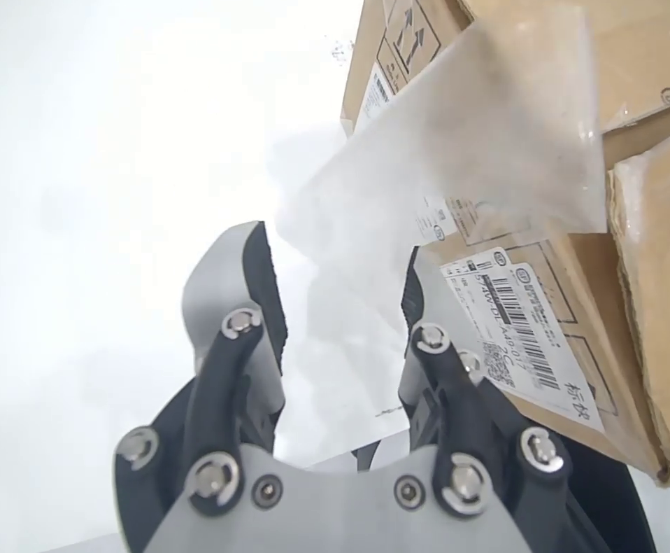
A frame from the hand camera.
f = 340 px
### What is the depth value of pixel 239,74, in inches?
10.4 in

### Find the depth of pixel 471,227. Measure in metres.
0.153 m

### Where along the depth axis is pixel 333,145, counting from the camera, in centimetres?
27.0 cm

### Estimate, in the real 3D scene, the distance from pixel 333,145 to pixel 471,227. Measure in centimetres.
15.8 cm

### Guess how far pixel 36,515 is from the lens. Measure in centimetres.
22.9 cm

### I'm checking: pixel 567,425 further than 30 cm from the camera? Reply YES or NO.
NO

